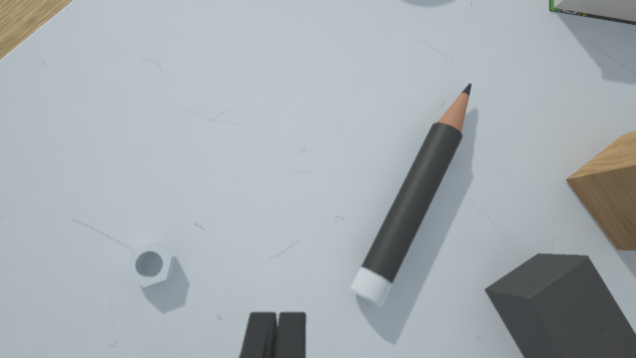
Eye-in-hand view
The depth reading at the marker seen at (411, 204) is 179 millimetres.
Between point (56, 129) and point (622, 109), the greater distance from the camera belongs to point (622, 109).
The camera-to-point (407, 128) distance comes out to 200 millimetres.
